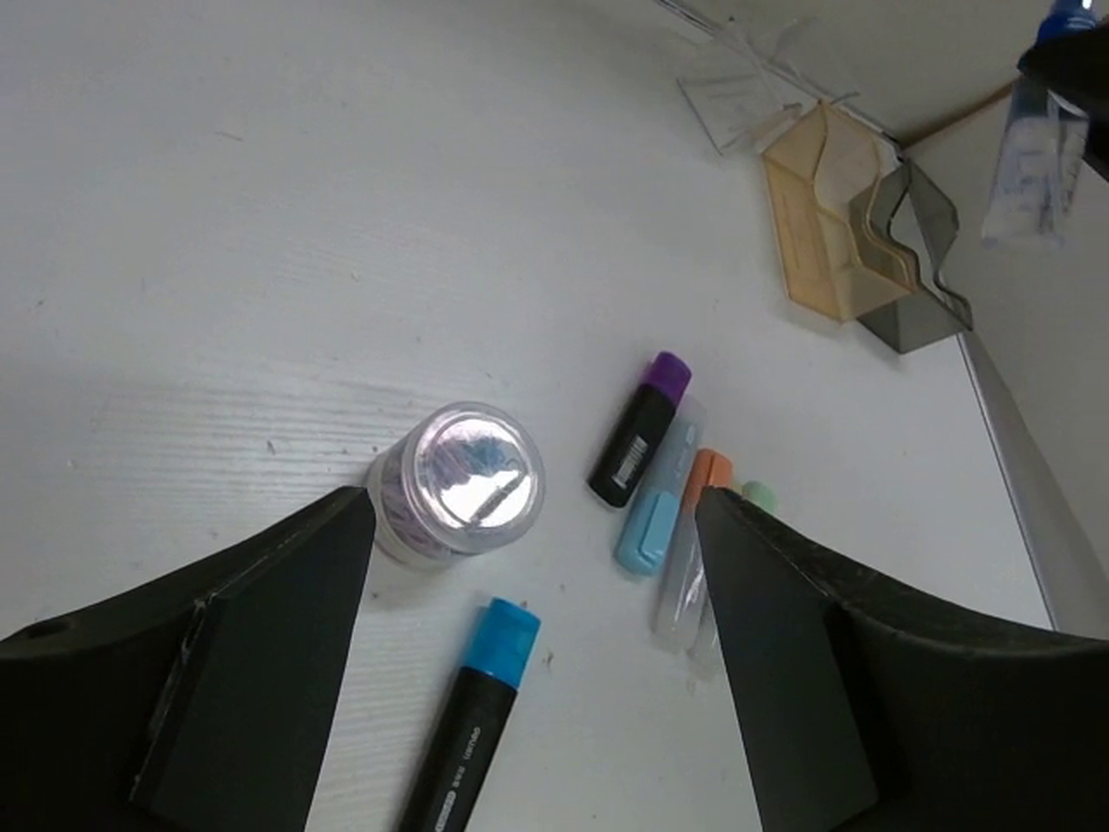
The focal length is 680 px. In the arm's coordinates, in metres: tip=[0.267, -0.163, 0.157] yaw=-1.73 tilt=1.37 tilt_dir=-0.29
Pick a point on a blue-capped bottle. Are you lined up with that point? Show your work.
Blue-capped bottle: at (1042, 151)
Spot straight below the gripper: (327, 606)
Gap right in the picture ≈ 0.222 m
Gap up in the picture ≈ 0.186 m
Picture right, in the arm's axes = (cos(yaw), sin(yaw)) = (cos(-1.73), sin(-1.73)) = (-0.159, -0.987)
Picture up, in the arm's axes = (-sin(yaw), cos(yaw)) = (0.987, -0.159)
Move = gap right · picture right + gap up · picture up = 0.222 · (-0.159, -0.987) + 0.186 · (0.987, -0.159) = (0.148, -0.249) m
Goal = tip + move = (0.267, -0.163) + (0.148, -0.249) = (0.415, -0.412) m
Distance to move = √(0.148² + (-0.249)²) = 0.290 m
Lined up (within 0.02 m)? 0.290 ≥ 0.02, so no
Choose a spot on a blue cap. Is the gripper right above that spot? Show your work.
Blue cap: at (506, 631)
Spot straight below the gripper: (327, 606)
Gap right in the picture ≈ 0.073 m
Gap up in the picture ≈ -0.005 m
Picture right, in the arm's axes = (cos(yaw), sin(yaw)) = (cos(-1.73), sin(-1.73)) = (-0.159, -0.987)
Picture up, in the arm's axes = (-sin(yaw), cos(yaw)) = (0.987, -0.159)
Move = gap right · picture right + gap up · picture up = 0.073 · (-0.159, -0.987) + (-0.005) · (0.987, -0.159) = (-0.017, -0.071) m
Goal = tip + move = (0.267, -0.163) + (-0.017, -0.071) = (0.250, -0.234) m
Distance to move = √((-0.017)² + (-0.071)²) = 0.073 m
Lined up (within 0.02 m)? 0.073 ≥ 0.02, so no
